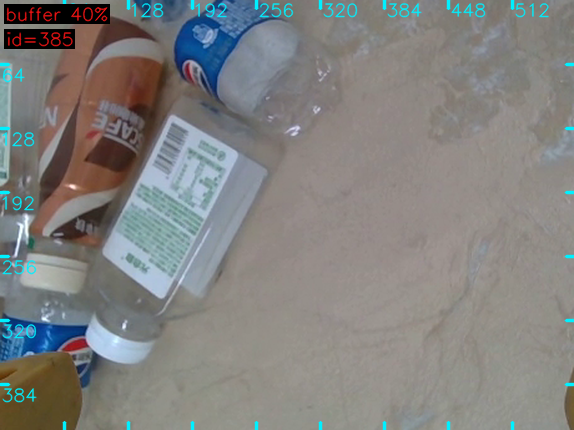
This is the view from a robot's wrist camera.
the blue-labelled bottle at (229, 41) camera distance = 26.4 centimeters.
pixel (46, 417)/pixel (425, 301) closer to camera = Pixel (46, 417).
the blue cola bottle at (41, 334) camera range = 29.9 centimeters.
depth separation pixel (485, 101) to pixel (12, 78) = 5.2 centimeters.
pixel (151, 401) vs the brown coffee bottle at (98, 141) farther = Pixel (151, 401).
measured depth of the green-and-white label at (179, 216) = 27.8 centimeters.
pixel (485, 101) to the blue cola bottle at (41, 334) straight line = 28.5 centimeters.
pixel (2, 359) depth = 30.1 centimeters.
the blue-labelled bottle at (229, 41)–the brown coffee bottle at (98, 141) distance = 9.2 centimeters.
